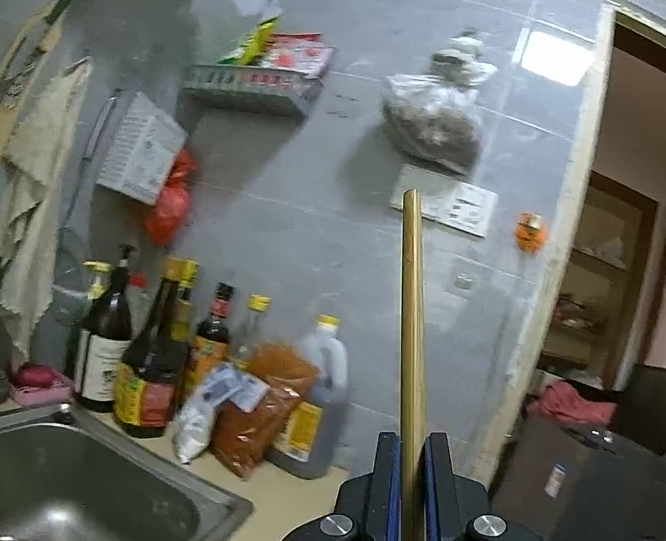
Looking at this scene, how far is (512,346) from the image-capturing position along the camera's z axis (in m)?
0.640

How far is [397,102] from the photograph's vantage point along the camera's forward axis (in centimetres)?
63.3

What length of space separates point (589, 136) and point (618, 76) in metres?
1.183

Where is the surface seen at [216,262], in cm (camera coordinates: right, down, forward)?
(-22.3, -2.0, 76.5)

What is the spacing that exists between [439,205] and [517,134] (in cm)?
21.4

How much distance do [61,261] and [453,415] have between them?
0.717 m

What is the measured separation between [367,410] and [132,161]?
57.8cm

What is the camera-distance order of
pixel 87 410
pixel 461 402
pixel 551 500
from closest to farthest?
pixel 87 410 < pixel 461 402 < pixel 551 500

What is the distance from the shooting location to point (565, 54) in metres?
0.692

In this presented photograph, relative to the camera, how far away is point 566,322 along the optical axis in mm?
1773

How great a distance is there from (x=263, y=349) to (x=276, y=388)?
0.098 m

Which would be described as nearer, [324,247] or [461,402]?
[461,402]

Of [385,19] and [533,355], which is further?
[385,19]

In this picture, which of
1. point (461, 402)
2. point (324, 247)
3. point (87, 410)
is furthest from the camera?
point (324, 247)

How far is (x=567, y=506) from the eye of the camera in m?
0.851

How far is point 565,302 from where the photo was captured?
5.946ft

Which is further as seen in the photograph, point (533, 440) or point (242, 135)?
point (533, 440)

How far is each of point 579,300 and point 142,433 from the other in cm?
199.7

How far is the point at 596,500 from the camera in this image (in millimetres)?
838

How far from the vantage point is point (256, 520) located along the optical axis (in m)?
0.425

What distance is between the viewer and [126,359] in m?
0.544

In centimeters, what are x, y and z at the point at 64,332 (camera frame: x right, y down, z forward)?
(-46.9, 8.1, 59.0)

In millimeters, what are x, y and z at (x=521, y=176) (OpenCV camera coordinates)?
(329, -182, 673)
